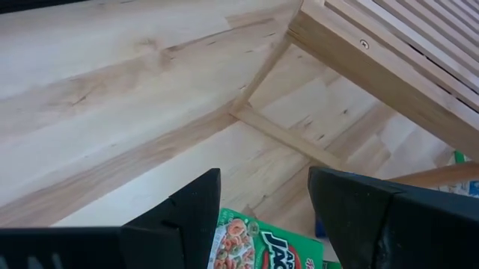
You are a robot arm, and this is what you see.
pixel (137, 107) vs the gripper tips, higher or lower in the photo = higher
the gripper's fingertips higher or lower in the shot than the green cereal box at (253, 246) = higher
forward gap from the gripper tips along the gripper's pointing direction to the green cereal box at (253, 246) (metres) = 0.08
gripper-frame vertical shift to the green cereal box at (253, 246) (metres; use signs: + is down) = 0.12
